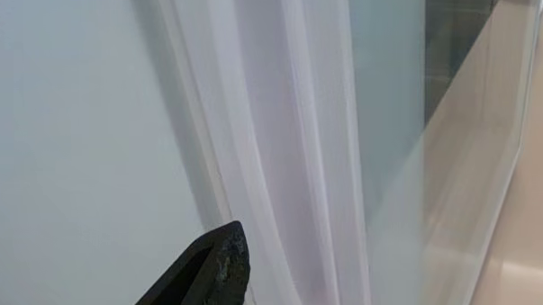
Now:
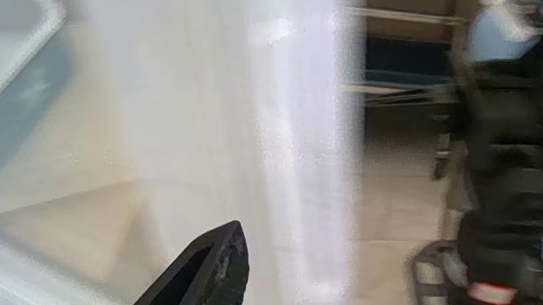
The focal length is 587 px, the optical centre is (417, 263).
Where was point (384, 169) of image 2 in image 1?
out of view
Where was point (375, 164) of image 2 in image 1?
out of view
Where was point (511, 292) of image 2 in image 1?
out of view
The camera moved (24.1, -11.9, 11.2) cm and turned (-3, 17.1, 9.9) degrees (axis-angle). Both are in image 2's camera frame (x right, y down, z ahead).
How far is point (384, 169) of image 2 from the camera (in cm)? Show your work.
Match in image 1: out of view, so can't triangulate
Depth by eye: about 200.7 cm
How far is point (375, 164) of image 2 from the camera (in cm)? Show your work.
Match in image 1: out of view, so can't triangulate
Depth by eye: about 201.4 cm
